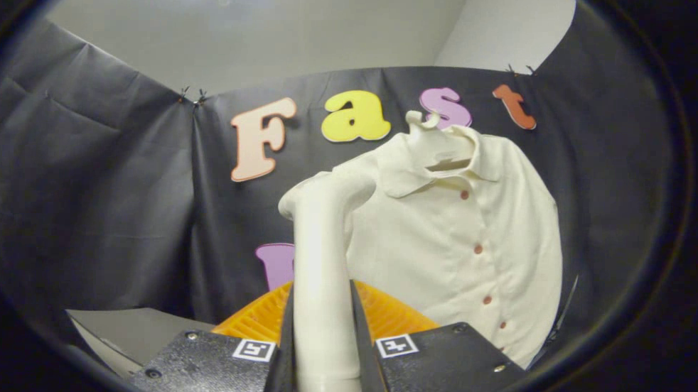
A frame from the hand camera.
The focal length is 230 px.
does the orange ribbed basket at (264, 318) sit closer to the lens than the cream button-up shirt at (470, 237) does
Reply YES or NO.
YES
From the camera, how far is the spot at pixel (363, 319)?
94 mm
Is the spot at pixel (256, 201) or is the spot at pixel (426, 91) the farther one from the camera?
The spot at pixel (426, 91)
Please report the distance between the lens and the spot at pixel (247, 329).
81 mm
Could you estimate how far the spot at pixel (487, 131) is from the camera?
742 mm
Depth-wise, the spot at pixel (460, 312) or the spot at pixel (315, 93): which comes first?
The spot at pixel (460, 312)
how far between the cream button-up shirt at (470, 237) and the orange ribbed basket at (264, 318)
307 mm
